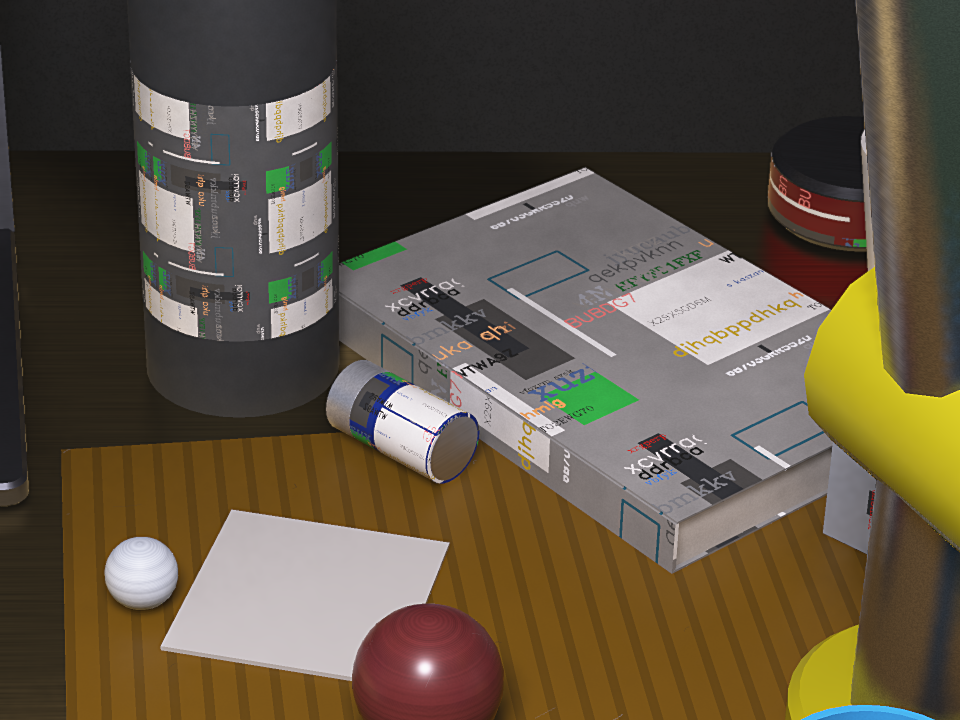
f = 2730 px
<question>Given 2 meters, is the battery located at 402,421 nearer the camera than that?</question>
<answer>Yes</answer>
<question>How far apart are the spot at 276,219 and the ball located at 141,573 in real space, point to point in meters? Round it. Reply in plain English.</question>
<answer>About 0.17 meters.</answer>
<question>Which is further off, the tile located at 299,592 or the spot at 35,274? Reply in plain English.</question>
<answer>I'd go with the spot at 35,274.</answer>
<question>Report the depth value at the ball located at 141,573. I need it in meters. Round it. Reply in plain English.</question>
<answer>The depth is 1.08 meters.</answer>
<question>How far does the battery located at 402,421 sit from the tile located at 299,592 in meters? Round it. Reply in plain English.</question>
<answer>Estimated: 0.10 meters.</answer>
<question>Of the book located at 607,359 and the spot at 699,53, which is a longer way from the camera? Reply in plain English.</question>
<answer>I think the spot at 699,53.</answer>
